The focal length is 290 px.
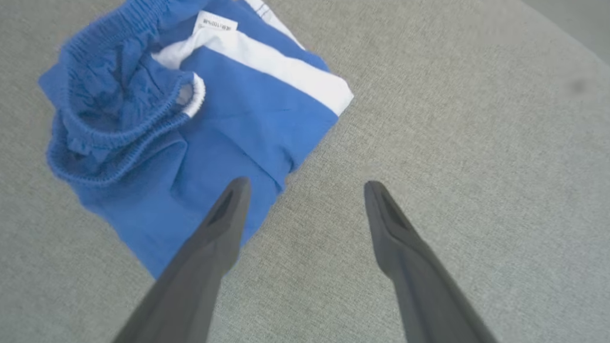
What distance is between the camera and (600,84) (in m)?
0.25

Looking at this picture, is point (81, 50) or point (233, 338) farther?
point (233, 338)

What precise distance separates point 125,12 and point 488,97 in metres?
0.26

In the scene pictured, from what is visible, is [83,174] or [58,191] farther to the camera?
[58,191]

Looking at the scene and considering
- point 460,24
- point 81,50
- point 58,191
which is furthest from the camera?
point 460,24

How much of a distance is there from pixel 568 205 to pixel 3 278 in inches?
16.36

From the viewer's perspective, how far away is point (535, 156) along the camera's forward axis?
22.8 centimetres

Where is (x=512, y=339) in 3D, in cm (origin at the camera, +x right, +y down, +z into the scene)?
(14.9, 12.0, 21.2)

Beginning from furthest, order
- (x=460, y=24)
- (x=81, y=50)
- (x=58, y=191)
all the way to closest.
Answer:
1. (x=460, y=24)
2. (x=58, y=191)
3. (x=81, y=50)

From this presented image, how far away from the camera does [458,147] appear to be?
8.61 inches

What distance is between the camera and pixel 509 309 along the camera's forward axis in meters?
0.21

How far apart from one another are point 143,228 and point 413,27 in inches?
9.34

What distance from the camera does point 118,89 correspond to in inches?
6.22

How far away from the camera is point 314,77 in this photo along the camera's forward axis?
0.17m

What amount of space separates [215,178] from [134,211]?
0.148 ft

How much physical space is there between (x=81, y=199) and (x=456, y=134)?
24.8 cm

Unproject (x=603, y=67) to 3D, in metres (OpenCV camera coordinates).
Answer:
(0.273, -0.095, 0.258)

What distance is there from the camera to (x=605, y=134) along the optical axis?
0.24m

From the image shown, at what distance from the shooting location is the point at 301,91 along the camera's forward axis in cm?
17.0

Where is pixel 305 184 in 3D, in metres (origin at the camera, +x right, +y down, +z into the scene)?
(0.000, 0.009, 0.200)

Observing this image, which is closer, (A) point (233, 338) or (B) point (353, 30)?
(A) point (233, 338)

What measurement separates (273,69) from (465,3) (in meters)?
0.19

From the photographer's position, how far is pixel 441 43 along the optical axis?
0.23 meters
